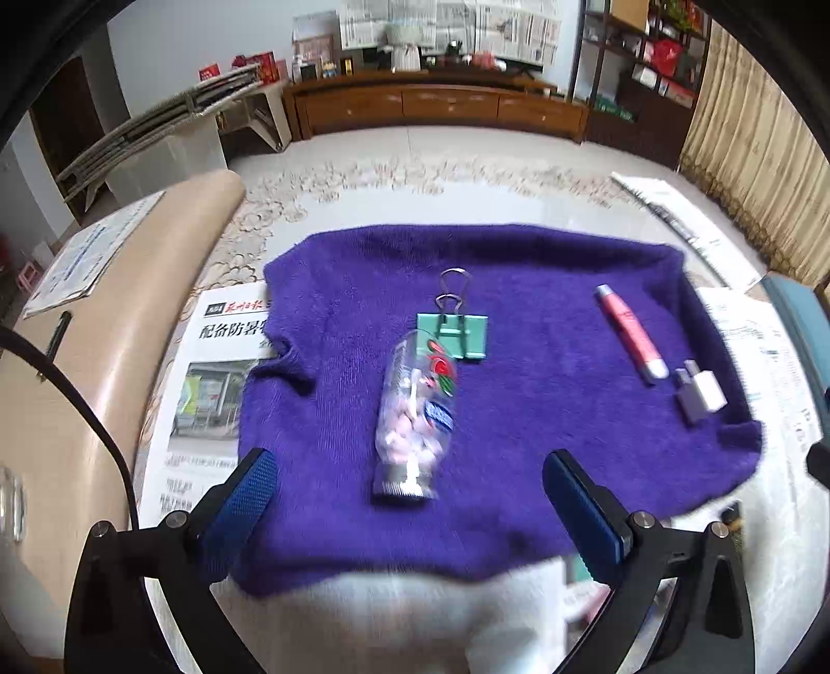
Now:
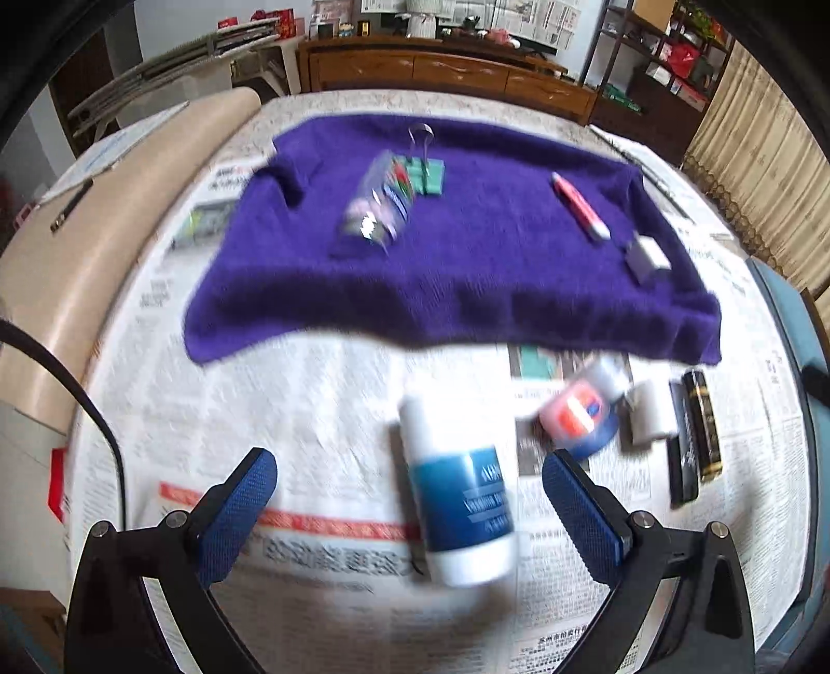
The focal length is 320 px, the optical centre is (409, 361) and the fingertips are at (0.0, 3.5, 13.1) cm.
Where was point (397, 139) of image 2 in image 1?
[417, 263]
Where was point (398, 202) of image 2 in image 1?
[441, 413]
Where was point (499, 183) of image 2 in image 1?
[545, 317]
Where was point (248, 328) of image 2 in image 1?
[298, 573]
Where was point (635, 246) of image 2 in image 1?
[690, 383]
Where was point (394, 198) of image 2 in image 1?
[437, 414]
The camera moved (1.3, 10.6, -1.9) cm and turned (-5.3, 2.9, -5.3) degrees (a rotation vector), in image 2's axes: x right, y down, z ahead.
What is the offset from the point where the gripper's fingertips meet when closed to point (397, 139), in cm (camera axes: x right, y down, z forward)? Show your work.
In image 1: (417, 263)
Lens distortion: too large to triangulate
Estimated depth ≈ 23.8 cm
Right of the camera ≈ -1.1 cm
Down from the camera ≈ -20.0 cm
From the fingertips = (right, down, depth) - fingertips = (-1.1, -20.0, 23.8) - (0.0, 3.5, 13.1) = (-1.1, -23.5, 10.7) cm
Would the fingertips close on that exact spot? no
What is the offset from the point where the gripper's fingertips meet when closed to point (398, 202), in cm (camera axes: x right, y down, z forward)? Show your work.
In image 1: (441, 413)
Lens distortion: too large to triangulate
Estimated depth ≈ 17.3 cm
Right of the camera ≈ -0.7 cm
Down from the camera ≈ -9.4 cm
From the fingertips = (right, down, depth) - fingertips = (-0.7, -9.4, 17.3) - (0.0, 3.5, 13.1) = (-0.7, -12.9, 4.2) cm
Would the fingertips close on that exact spot? no
